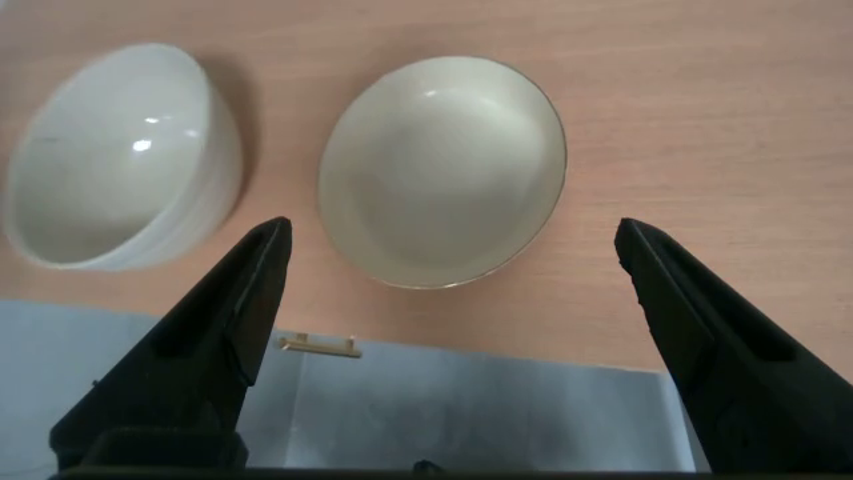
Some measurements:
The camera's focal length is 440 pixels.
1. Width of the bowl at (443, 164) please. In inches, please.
Approximately 6.0 in
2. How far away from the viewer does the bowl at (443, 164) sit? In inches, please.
Approximately 11.7 in
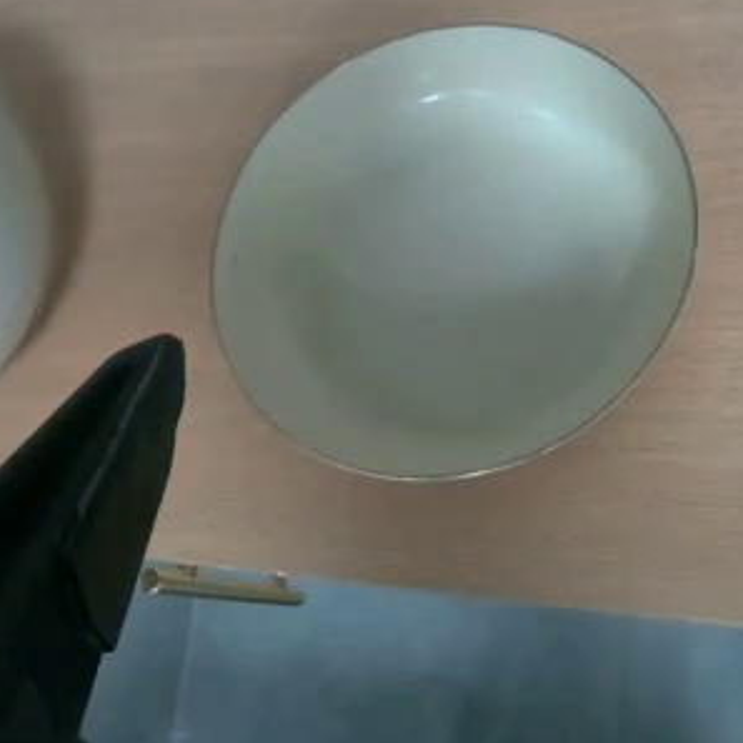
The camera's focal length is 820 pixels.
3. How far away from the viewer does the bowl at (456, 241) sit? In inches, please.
Approximately 11.4 in
